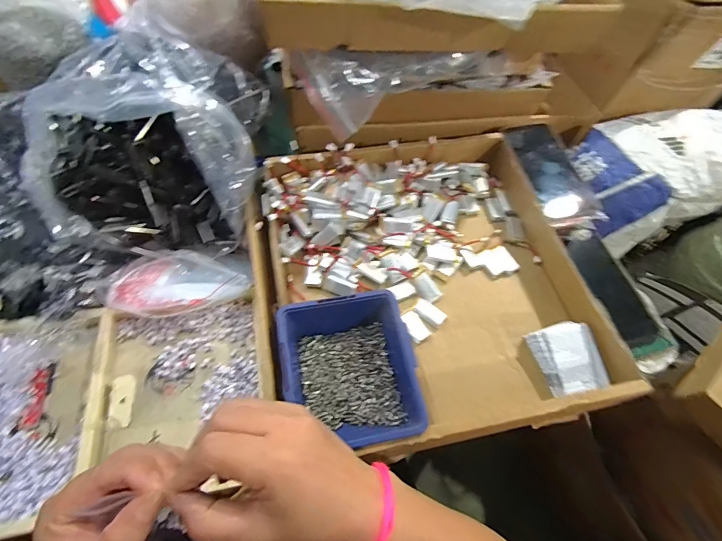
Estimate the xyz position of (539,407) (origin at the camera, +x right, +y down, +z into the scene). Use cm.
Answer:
(16.8, 12.9, 35.0)

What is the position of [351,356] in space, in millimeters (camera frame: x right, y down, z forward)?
(-10, 92, 398)

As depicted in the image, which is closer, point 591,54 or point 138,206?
point 138,206

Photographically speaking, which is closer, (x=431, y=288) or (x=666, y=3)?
(x=431, y=288)

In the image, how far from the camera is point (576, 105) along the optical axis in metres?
1.147

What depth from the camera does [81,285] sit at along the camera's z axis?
388 millimetres

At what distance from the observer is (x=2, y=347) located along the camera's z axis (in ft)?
1.240

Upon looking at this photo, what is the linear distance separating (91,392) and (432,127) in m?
0.533

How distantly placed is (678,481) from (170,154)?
3.111 feet

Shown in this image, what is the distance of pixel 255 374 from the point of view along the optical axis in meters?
0.387

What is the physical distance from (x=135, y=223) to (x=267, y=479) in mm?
356

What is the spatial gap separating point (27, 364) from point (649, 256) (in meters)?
1.591

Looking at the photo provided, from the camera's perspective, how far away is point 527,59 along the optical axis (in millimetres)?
502

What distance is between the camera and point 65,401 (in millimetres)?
364

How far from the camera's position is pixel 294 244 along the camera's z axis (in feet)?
1.508

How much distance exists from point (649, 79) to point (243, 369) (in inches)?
49.35

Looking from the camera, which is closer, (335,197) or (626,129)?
(335,197)

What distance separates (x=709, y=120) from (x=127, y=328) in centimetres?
139.1

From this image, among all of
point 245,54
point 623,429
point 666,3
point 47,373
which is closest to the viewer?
point 47,373

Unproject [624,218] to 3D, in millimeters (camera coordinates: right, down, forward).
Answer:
(724, -143, 1021)

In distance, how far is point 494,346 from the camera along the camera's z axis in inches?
16.88

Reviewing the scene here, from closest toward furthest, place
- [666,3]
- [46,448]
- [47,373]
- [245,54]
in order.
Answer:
[46,448] < [47,373] < [245,54] < [666,3]

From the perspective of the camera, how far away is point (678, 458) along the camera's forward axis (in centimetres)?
65.8
